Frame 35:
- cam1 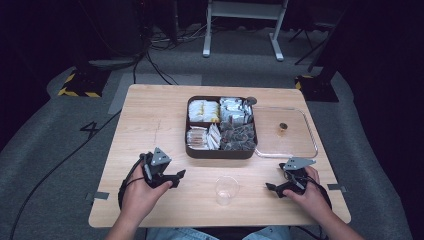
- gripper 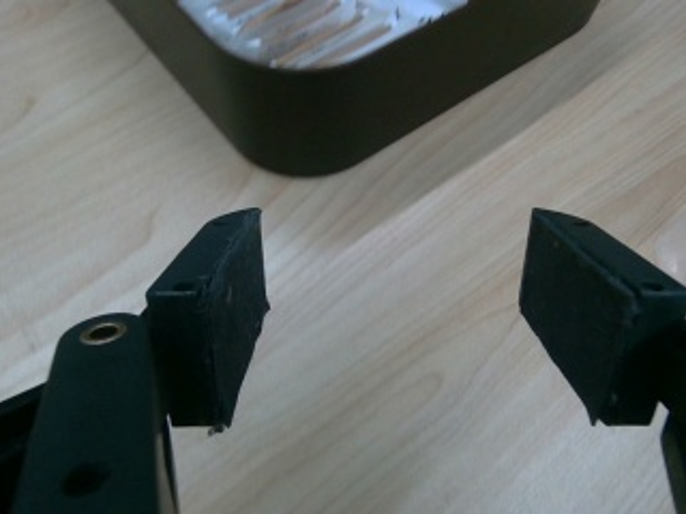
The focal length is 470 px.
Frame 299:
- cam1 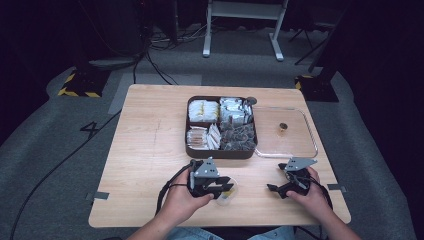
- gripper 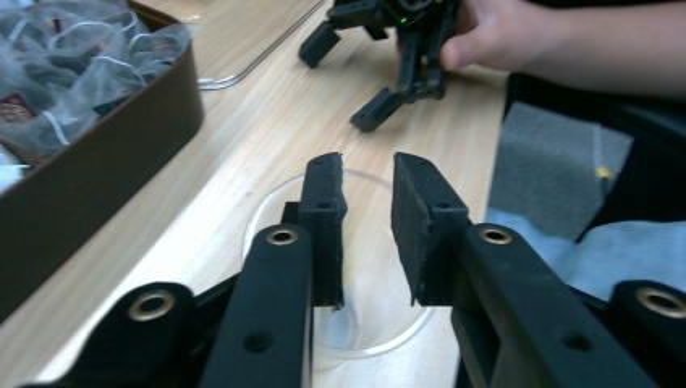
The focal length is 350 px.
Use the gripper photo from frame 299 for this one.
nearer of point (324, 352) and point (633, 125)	Point (324, 352).
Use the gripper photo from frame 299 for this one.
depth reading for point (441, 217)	83 mm.
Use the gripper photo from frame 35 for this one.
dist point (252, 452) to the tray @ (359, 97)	140 mm.
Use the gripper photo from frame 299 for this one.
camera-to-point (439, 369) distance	194 mm.
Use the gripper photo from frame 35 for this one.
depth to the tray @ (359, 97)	186 mm.
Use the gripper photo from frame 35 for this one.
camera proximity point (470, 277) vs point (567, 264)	Point (567, 264).
